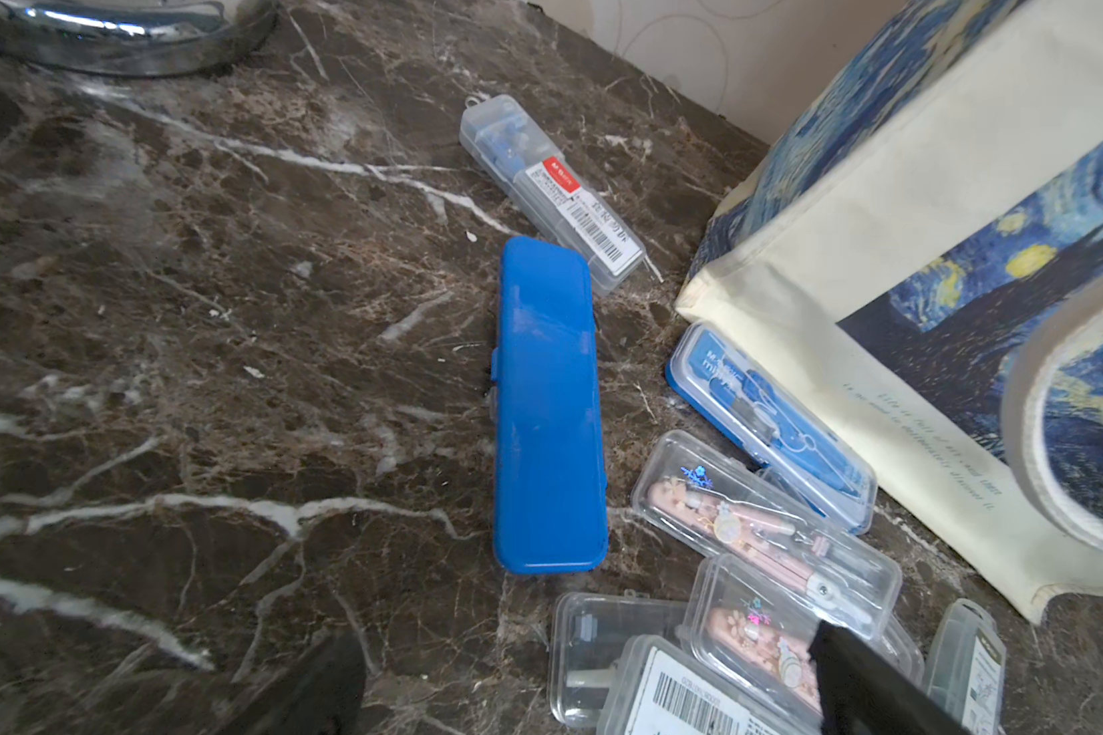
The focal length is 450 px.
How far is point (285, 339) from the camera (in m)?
0.188
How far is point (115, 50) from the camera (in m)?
0.190
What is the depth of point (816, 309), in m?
0.245
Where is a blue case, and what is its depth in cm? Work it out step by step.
Position in the image: (549, 452)
Endpoints: (546, 243), (551, 573)
Apparent size = √((551 - 546)² + (573 - 243)²) = 330 px
True size ≈ 15.7 cm
Depth = focal length · true size / apparent size = 450 · 15.7 / 330 = 21.4 cm
